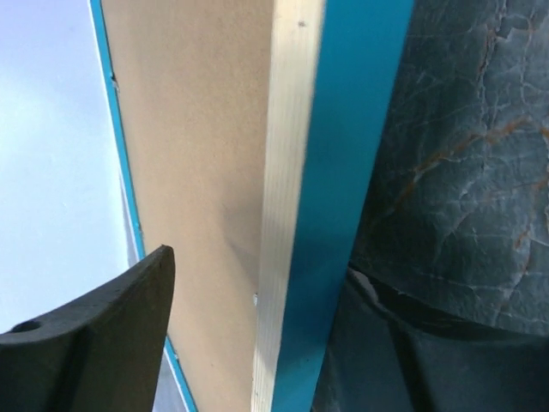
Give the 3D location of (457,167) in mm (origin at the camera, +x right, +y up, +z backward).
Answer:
(55, 12, -115)

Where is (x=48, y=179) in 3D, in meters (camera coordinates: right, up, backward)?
(-0.412, 0.048, -0.646)

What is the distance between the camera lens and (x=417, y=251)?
0.132 meters

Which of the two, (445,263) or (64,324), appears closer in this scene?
(64,324)

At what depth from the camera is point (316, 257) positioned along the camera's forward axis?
0.103m

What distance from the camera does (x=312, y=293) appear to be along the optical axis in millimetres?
110

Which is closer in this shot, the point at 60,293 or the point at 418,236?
the point at 418,236

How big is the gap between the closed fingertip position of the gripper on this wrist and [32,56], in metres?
0.625

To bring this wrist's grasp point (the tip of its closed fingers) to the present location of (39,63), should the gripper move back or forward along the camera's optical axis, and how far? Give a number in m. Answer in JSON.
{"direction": "forward", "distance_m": 0.430}

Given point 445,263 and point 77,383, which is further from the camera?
point 445,263

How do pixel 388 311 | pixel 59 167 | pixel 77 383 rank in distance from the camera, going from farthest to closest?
1. pixel 59 167
2. pixel 388 311
3. pixel 77 383

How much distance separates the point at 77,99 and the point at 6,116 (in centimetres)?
11.5

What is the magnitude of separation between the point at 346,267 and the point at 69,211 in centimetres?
70.8

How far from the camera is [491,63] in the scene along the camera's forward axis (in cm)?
10.2

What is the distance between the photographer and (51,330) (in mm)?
66

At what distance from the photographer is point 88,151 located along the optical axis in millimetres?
663

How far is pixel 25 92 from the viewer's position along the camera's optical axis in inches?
22.92

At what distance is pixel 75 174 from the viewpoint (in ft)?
2.182

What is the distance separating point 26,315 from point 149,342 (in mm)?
786

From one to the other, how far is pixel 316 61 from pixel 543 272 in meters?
0.080

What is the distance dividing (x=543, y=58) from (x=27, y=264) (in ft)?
2.655

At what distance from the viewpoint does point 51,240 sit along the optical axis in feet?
2.247

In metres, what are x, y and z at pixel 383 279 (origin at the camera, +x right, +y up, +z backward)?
(0.042, -0.029, -0.148)

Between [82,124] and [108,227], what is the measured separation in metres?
0.210

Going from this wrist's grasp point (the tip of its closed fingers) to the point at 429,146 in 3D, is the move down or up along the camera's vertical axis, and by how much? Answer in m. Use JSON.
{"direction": "up", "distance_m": 0.038}

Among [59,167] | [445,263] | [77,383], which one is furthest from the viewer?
[59,167]

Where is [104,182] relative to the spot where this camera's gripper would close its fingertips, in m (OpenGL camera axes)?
(-0.318, 0.065, -0.547)
